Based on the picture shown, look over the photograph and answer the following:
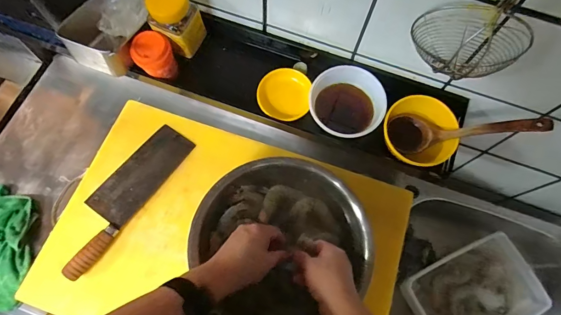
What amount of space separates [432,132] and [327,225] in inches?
8.76

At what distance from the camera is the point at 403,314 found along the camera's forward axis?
2.480 feet

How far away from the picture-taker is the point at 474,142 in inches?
24.77

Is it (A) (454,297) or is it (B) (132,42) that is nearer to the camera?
(B) (132,42)

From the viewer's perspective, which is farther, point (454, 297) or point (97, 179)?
point (454, 297)

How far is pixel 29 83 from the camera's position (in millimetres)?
712

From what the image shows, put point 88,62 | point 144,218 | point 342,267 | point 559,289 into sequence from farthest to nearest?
point 559,289
point 144,218
point 88,62
point 342,267

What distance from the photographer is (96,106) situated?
2.290ft

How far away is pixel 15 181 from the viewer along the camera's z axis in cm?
63.1

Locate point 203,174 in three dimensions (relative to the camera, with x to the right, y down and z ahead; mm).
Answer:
(-145, 33, 643)

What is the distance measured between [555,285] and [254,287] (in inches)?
25.28

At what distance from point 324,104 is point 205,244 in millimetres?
357

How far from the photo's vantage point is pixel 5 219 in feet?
1.946

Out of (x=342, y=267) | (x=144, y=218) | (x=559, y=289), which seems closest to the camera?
(x=342, y=267)

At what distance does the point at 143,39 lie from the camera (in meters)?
0.512

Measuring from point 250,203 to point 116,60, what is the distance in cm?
30.5

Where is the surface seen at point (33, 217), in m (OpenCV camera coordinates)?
(-0.446, 0.109, 0.615)

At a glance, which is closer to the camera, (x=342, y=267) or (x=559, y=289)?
(x=342, y=267)

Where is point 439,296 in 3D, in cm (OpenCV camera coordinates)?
(33.9, 29.6, 72.7)

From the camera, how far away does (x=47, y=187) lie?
0.639 meters

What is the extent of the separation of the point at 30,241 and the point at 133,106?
0.302m

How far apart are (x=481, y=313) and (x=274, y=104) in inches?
24.71

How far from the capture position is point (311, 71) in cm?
59.8
